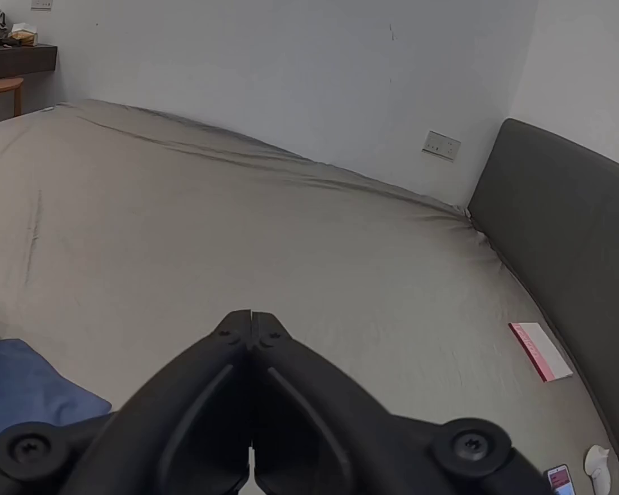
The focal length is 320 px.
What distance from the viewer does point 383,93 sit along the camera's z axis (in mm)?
1252

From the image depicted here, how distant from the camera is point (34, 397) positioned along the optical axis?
0.268 m

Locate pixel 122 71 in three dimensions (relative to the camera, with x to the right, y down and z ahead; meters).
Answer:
(-0.867, -0.810, 1.158)

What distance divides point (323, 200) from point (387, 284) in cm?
40.7

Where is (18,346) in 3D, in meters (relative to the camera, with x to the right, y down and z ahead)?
(-0.376, 0.161, 0.302)

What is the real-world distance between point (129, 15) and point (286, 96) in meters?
0.850

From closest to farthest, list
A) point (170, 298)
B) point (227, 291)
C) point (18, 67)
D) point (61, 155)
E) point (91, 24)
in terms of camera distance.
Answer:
point (170, 298), point (227, 291), point (61, 155), point (18, 67), point (91, 24)

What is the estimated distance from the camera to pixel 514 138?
117.8cm

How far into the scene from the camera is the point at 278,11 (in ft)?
3.471

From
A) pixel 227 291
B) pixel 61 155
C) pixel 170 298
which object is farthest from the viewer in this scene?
pixel 61 155

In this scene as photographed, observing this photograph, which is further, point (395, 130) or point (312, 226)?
point (395, 130)

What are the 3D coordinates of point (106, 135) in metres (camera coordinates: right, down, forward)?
(-0.715, -0.377, 0.921)

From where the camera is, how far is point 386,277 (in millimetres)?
796

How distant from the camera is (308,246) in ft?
2.613

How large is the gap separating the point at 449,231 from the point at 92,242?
1.190 meters

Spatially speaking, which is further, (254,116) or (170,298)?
(254,116)

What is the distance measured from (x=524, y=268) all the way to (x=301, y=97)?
1116 millimetres

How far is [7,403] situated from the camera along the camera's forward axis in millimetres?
240

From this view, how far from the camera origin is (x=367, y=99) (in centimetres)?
126.7

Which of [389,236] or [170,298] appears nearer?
[170,298]

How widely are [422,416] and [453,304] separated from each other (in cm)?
38.0

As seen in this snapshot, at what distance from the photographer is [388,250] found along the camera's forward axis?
0.921 meters

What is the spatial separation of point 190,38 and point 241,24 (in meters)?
0.240
